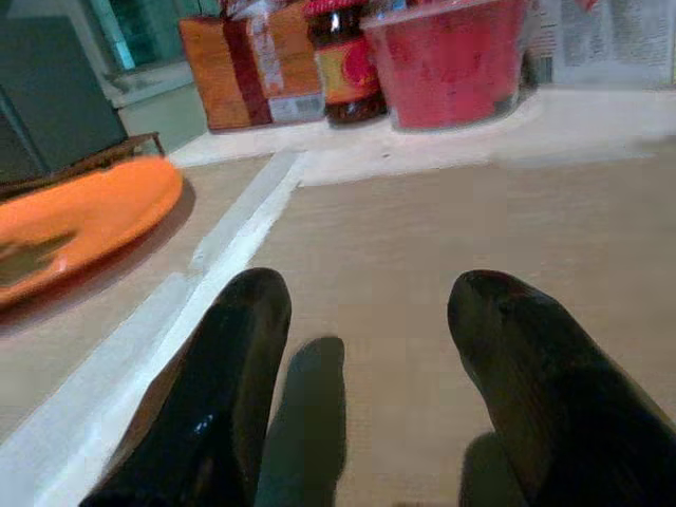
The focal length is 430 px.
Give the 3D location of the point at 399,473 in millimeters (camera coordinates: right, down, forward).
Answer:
(14, 49, 92)

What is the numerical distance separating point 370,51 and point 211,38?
0.201 metres

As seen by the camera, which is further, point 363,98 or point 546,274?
point 363,98

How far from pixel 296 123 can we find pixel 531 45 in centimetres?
24.3

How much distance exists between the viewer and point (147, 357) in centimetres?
14.8

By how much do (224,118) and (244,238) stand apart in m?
0.327

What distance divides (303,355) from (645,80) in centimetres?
32.7

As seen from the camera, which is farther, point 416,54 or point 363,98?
point 363,98

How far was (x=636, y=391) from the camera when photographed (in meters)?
0.062

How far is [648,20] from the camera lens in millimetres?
286

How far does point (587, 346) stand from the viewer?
67mm

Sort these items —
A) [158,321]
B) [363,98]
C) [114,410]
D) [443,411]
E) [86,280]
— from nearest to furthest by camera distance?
[443,411], [114,410], [158,321], [86,280], [363,98]

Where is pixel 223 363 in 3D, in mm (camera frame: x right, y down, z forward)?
(-17, 18, 66)

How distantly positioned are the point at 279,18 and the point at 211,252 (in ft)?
1.007

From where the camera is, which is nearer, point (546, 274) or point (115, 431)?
point (115, 431)

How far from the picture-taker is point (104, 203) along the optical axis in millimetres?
315

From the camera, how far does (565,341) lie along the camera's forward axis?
68 mm

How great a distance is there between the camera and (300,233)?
0.212 metres

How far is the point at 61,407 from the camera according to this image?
0.135 m

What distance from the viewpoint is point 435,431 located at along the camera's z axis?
9.9cm

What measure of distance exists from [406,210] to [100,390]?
14.7 centimetres

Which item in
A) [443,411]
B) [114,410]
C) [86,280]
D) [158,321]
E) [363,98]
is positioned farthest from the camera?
[363,98]

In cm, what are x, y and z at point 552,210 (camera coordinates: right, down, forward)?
(9.1, -1.6, 17.9)
